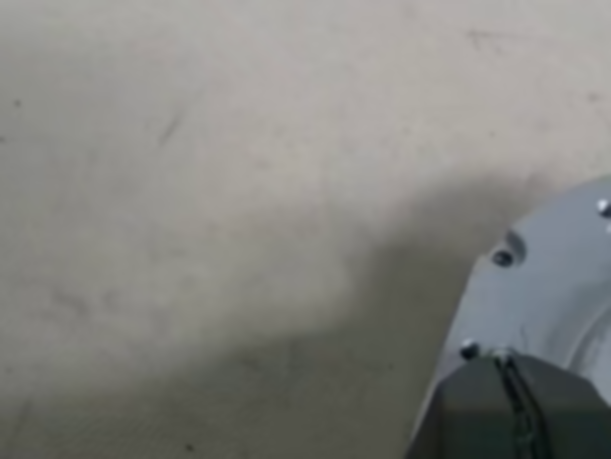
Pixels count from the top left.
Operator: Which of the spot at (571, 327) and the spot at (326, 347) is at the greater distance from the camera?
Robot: the spot at (326, 347)
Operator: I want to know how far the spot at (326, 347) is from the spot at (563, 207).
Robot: 4.4 centimeters
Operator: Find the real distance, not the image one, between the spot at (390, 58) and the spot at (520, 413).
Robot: 11.2 centimeters
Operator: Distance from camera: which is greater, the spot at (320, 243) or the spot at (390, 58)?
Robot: the spot at (390, 58)
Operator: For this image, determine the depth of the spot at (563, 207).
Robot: 12.0 centimeters
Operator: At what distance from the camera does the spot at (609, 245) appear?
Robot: 11.0 centimeters
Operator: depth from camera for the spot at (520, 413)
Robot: 7.2 centimeters
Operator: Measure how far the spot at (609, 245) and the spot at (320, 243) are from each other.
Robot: 5.1 centimeters
